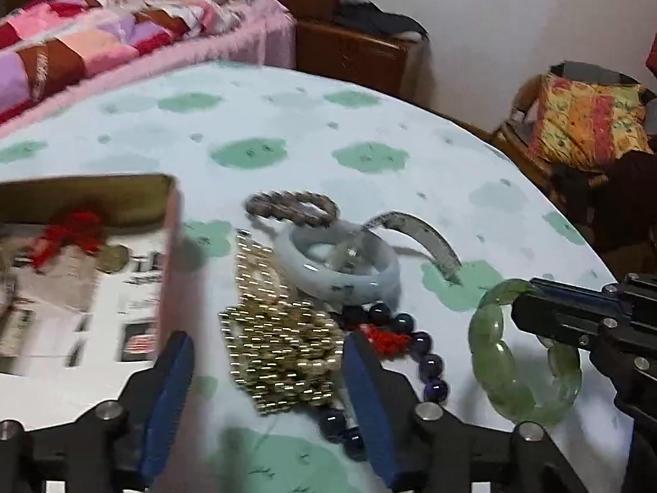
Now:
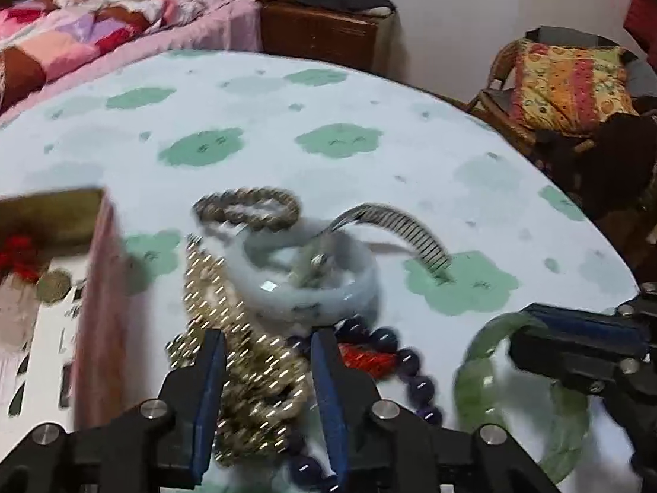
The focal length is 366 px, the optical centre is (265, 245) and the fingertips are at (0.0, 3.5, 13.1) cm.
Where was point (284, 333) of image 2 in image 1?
[321, 309]
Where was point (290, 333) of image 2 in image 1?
[327, 309]
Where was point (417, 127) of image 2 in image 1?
[440, 152]
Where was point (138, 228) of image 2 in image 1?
[192, 216]
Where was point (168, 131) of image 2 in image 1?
[218, 135]
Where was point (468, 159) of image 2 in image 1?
[484, 183]
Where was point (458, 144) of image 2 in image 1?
[475, 169]
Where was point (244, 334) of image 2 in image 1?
[289, 308]
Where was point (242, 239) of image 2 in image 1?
[287, 232]
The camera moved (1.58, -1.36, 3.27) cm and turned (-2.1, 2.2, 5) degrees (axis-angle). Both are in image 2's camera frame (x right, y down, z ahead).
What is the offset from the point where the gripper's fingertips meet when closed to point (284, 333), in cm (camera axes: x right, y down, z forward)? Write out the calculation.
Match in image 1: (321, 309)
Lens distortion: small
With the camera's turn undone = (321, 309) rotated by (2.1, -2.2, -5) degrees = (311, 291)
Disparity in y = 291 - 333 = -42 px
Pixels from centre = 291 - 245 = 46 px
Depth = (focal length · move down - pixels from centre · move ahead) / disparity = (366 · (-1.36) - 46 · 3.27) / (-42) = (-497.76 - 150.42) / (-42) = -648.18 / (-42) = 15.4 cm
Right of the camera = (x - centre x) · depth / focal length = (284 - 265) · 15.4 / 366 = 0.8 cm
Down from the camera = (y - centre y) · depth / focal length = (333 - 245) · 15.4 / 366 = 3.7 cm
Offset = (right, down, depth) - fingertips = (0.8, 3.7, 15.4) - (0.0, 3.5, 13.1) = (0.8, 0.2, 2.3) cm
Is that point where the fingertips would close? no
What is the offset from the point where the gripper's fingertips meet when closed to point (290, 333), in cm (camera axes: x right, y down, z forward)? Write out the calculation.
Match in image 1: (327, 309)
Lens distortion: small
With the camera's turn undone = (327, 309) rotated by (2.1, -2.2, -5) degrees = (317, 290)
Disparity in y = 290 - 333 = -43 px
Pixels from centre = 290 - 245 = 45 px
Depth = (focal length · move down - pixels from centre · move ahead) / disparity = (366 · (-1.36) - 45 · 3.27) / (-43) = (-497.76 - 147.15) / (-43) = -644.91 / (-43) = 15.0 cm
Right of the camera = (x - centre x) · depth / focal length = (290 - 265) · 15.0 / 366 = 1.0 cm
Down from the camera = (y - centre y) · depth / focal length = (333 - 245) · 15.0 / 366 = 3.6 cm
Offset = (right, down, depth) - fingertips = (1.0, 3.6, 15.0) - (0.0, 3.5, 13.1) = (1.0, 0.1, 1.9) cm
Is that point where the fingertips would close? no
